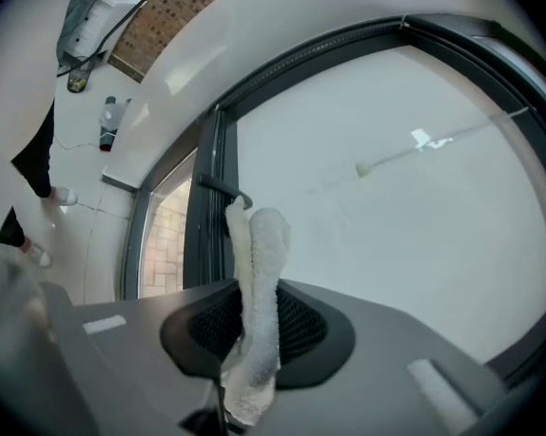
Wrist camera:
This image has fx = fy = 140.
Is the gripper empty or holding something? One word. Holding
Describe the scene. A grey gripper with black ridged fingertips holds a rolled white cloth in front of a dark-framed door or window with a dark handle. Through a narrow opening on the left, a tan tiled or brick surface is visible. At the far left, a person's legs in dark trousers and light footwear can be seen on a pale tiled floor.
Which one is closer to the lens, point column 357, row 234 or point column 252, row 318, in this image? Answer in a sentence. Of point column 357, row 234 and point column 252, row 318, nearest the camera position is point column 252, row 318.
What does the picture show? A gripper holds a white cloth near a dark-framed door or window, with part of a person visible at the left.
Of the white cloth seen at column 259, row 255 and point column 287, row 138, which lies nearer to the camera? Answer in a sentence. In the depth comparison of the white cloth seen at column 259, row 255 and point column 287, row 138, the closer one is the white cloth seen at column 259, row 255.
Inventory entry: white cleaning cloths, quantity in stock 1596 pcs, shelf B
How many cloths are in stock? 1596 pcs
